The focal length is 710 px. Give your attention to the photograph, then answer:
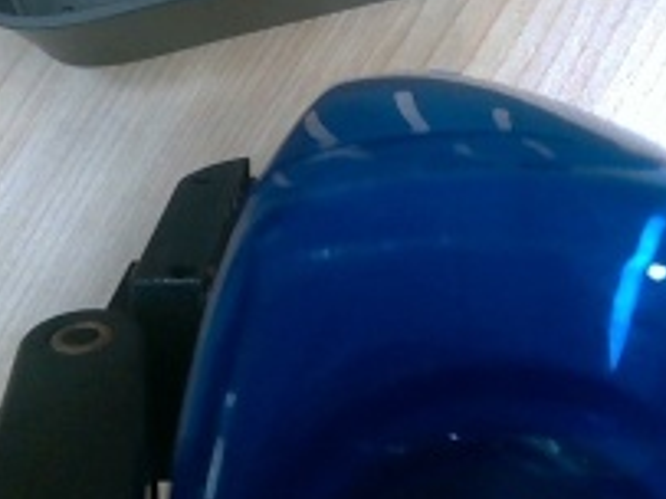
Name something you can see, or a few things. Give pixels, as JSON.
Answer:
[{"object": "blue cap", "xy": [533, 346]}]

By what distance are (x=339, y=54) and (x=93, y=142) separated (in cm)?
7.3

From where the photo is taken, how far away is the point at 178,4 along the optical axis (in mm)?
157

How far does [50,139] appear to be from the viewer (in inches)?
7.70

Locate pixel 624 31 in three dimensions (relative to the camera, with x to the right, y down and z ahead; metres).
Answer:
(0.079, -0.059, 0.190)

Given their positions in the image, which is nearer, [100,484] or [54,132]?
[100,484]

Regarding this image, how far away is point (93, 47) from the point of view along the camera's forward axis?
0.174 m

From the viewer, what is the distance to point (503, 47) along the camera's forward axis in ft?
0.628

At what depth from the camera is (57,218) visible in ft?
0.645

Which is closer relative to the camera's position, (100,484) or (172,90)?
(100,484)

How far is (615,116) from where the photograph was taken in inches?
7.55

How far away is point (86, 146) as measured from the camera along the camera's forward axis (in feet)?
0.641

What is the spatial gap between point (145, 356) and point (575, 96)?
0.502 feet

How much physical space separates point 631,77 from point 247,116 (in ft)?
0.343

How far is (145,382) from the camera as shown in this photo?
0.238ft

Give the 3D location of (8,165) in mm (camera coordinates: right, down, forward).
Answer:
(-91, -24, 196)

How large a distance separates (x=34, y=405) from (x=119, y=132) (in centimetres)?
14.1
